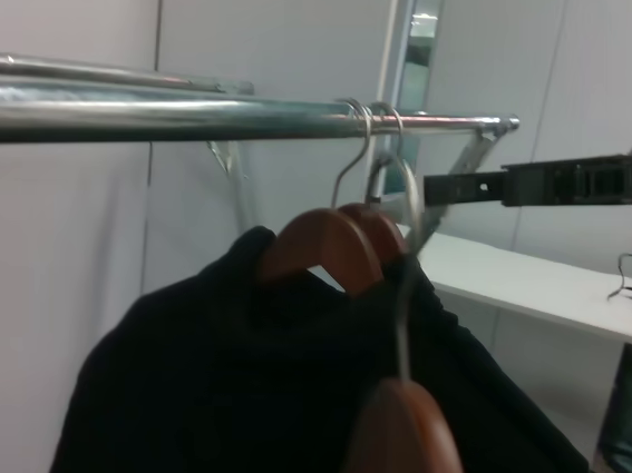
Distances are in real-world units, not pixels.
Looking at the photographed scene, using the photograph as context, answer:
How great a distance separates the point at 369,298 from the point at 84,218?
78.0cm

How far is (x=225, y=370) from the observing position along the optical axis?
51.1 centimetres

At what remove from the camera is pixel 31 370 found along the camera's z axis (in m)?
1.113

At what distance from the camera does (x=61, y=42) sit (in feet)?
3.411

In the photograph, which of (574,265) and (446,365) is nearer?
(446,365)

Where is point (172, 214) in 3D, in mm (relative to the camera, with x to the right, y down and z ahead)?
(-257, -40, 1219)

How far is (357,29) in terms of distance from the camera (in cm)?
107.8

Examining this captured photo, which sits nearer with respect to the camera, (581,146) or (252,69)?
(252,69)

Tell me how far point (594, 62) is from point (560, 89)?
117 millimetres

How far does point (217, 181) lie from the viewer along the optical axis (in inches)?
45.55

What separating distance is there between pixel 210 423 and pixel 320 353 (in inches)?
4.87

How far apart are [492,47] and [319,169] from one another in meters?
1.263

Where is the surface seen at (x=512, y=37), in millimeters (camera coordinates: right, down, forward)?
(599, -610, 2131)

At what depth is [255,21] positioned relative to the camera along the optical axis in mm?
1146

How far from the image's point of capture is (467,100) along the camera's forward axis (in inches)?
87.57

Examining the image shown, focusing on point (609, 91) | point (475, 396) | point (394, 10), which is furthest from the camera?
point (609, 91)

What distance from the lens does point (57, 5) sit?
1.019m

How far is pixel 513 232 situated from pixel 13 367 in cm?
161.2

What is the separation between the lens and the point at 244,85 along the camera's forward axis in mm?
1136

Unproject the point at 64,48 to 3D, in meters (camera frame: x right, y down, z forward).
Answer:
(-0.381, -0.285, 1.046)

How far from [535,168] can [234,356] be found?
0.256 m

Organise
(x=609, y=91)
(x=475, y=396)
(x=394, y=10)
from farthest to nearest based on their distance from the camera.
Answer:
1. (x=609, y=91)
2. (x=394, y=10)
3. (x=475, y=396)

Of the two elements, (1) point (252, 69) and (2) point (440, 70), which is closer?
(1) point (252, 69)
